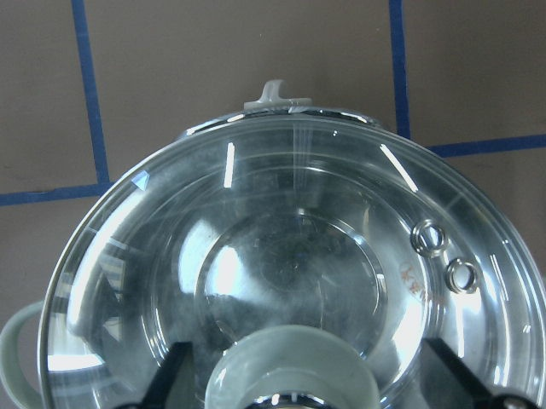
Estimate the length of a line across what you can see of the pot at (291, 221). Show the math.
Real size ~ 20.8 cm
Edges: (67, 244), (524, 244)
Size in pixels = 524 - 67 = 457 px
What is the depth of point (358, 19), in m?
0.298
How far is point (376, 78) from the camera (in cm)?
30.3
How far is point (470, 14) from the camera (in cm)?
29.4
